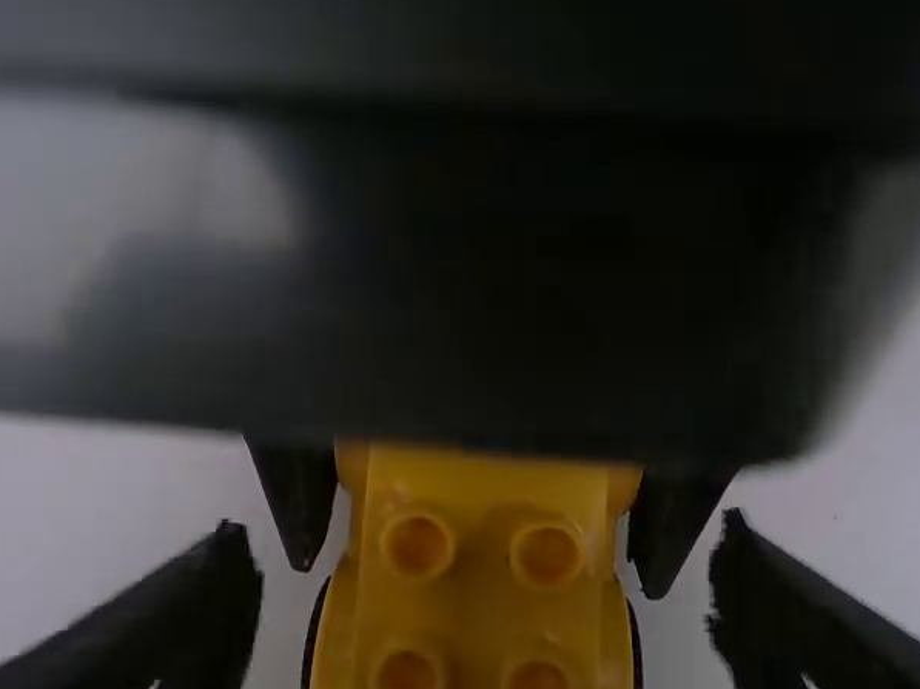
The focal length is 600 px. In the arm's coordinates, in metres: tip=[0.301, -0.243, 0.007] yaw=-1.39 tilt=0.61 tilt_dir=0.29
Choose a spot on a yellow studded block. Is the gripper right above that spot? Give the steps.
Yellow studded block: pixel (473, 592)
Spot straight below the gripper: (478, 558)
Offset right in the picture ~ 0.000 m
Offset up in the picture ~ -0.004 m
Picture right, in the arm's axes = (cos(yaw), sin(yaw)) = (cos(-1.39), sin(-1.39)) = (0.180, -0.984)
Picture up, in the arm's axes = (-sin(yaw), cos(yaw)) = (0.984, 0.180)
Move = offset right * picture right + offset up * picture up = 0.000 * (0.180, -0.984) + (-0.004) * (0.984, 0.180) = (-0.004, -0.001) m
Goal = tip + move = (0.301, -0.243) + (-0.004, -0.001) = (0.297, -0.244) m
Length of the move = sqrt((-0.004)**2 + (-0.001)**2) = 0.004 m
Lined up (within 0.02 m)? 0.004 < 0.02, so yes
